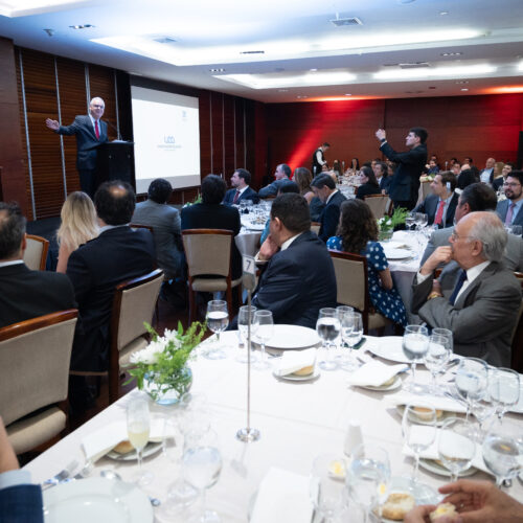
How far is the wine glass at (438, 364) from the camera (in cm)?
151.1
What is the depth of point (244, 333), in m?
1.725
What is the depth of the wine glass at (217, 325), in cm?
181.1
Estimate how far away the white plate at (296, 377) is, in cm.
159.9
